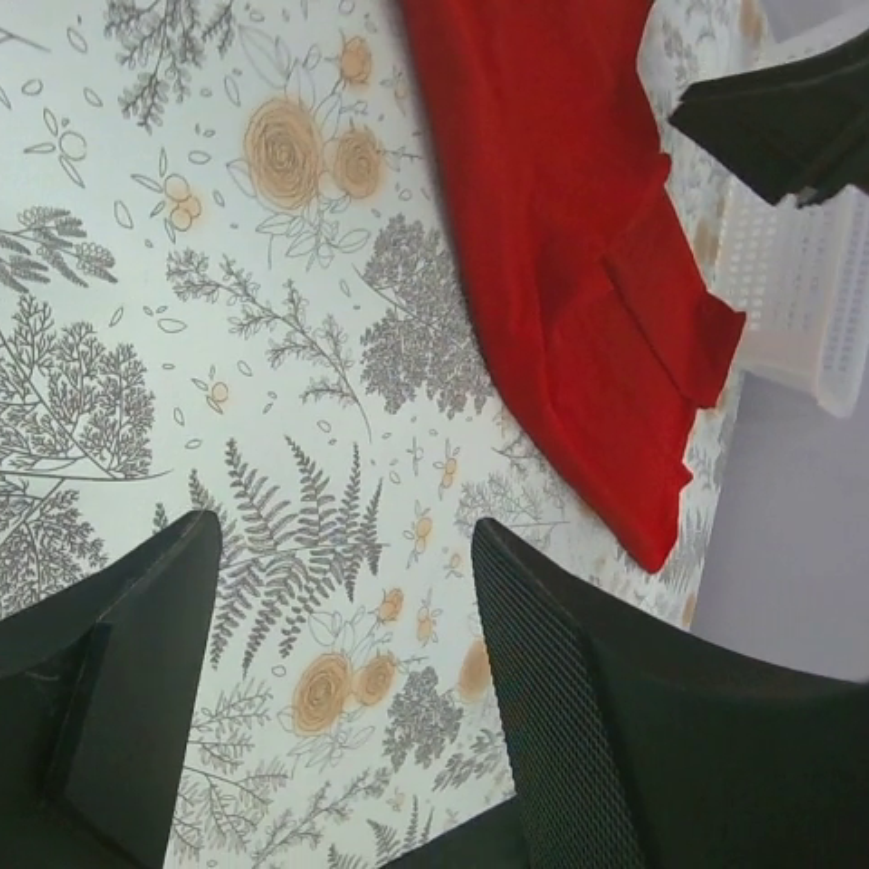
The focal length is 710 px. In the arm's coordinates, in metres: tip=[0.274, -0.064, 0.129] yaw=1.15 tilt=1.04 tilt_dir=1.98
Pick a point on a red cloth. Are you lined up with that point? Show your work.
Red cloth: at (607, 343)
Going straight down, the gripper lands at: (72, 451)
Gap right in the picture ~ 0.393 m
Gap up in the picture ~ 0.020 m
Picture right, in the arm's axes = (cos(yaw), sin(yaw)) = (cos(1.15), sin(1.15)) = (0.408, 0.913)
Picture up, in the arm's axes = (-sin(yaw), cos(yaw)) = (-0.913, 0.408)
Move = gap right * picture right + gap up * picture up = 0.393 * (0.408, 0.913) + 0.020 * (-0.913, 0.408) = (0.142, 0.367) m
Goal = tip + move = (0.274, -0.064) + (0.142, 0.367) = (0.416, 0.303) m
Length of the move = sqrt(0.142**2 + 0.367**2) = 0.394 m
Lined up (within 0.02 m)? 0.394 >= 0.02, so no
